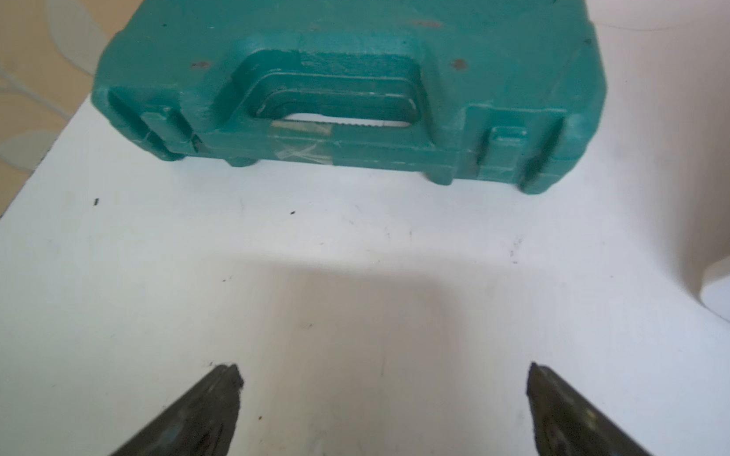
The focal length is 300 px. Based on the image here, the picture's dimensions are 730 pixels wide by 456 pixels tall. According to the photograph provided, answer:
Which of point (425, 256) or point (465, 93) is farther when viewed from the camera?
point (425, 256)

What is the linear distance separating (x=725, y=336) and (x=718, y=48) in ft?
0.604

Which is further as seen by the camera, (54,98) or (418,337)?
(54,98)

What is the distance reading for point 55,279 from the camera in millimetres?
171

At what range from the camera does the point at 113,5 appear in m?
0.269

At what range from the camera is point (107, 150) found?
0.204 metres

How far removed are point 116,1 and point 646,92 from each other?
0.429 meters

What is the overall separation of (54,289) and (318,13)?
196 millimetres

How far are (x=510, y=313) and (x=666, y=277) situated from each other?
76 millimetres

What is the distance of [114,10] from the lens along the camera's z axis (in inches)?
10.66

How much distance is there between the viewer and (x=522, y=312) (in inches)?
5.30

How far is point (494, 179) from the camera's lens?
148 mm

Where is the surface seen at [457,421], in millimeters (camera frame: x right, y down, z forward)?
(39, 75, 124)

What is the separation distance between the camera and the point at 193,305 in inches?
6.15

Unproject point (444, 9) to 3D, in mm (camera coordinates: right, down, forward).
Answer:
(39, -100, 136)

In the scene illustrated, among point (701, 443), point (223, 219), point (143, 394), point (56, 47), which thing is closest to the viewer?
point (701, 443)

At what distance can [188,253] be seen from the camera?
0.549 feet

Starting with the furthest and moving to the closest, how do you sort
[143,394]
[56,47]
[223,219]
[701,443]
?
[56,47] → [223,219] → [143,394] → [701,443]

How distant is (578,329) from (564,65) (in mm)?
109

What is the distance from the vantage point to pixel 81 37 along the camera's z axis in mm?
251

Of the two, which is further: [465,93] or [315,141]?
[315,141]

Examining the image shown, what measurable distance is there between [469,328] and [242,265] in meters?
0.118

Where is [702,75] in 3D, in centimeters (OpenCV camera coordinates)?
(21.6, -9.1, 17.0)
